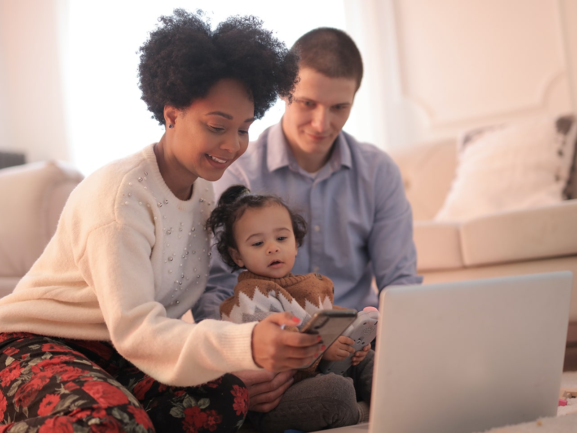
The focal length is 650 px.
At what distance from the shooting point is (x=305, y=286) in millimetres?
1257

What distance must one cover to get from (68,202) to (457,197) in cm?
165

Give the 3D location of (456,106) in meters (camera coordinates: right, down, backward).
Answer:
(0.90, -0.59, -3.47)

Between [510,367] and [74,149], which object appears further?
[74,149]

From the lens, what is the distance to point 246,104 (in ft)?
3.60

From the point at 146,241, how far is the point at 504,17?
9.16 feet

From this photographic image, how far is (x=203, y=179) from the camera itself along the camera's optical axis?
1.31 meters

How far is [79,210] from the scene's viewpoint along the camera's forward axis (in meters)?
1.07

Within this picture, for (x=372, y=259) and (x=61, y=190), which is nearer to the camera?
(x=372, y=259)

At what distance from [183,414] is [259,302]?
0.82 feet

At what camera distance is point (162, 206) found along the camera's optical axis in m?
1.13

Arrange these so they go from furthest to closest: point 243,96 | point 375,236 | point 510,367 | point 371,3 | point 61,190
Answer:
1. point 371,3
2. point 61,190
3. point 375,236
4. point 243,96
5. point 510,367

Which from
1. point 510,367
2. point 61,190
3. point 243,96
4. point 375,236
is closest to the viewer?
point 510,367

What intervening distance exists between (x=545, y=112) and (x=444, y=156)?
848mm

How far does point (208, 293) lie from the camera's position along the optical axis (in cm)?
136

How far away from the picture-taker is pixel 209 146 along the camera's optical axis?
1.08m

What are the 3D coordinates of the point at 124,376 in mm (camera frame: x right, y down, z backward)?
(-289, 282, -1141)

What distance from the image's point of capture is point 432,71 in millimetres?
3551

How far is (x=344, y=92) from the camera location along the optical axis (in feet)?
4.89

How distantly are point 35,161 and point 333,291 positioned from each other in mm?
3708

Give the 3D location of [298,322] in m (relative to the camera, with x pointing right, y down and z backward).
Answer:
(0.01, 0.13, -0.82)

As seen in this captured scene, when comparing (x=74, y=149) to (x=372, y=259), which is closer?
(x=372, y=259)

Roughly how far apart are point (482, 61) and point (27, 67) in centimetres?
309
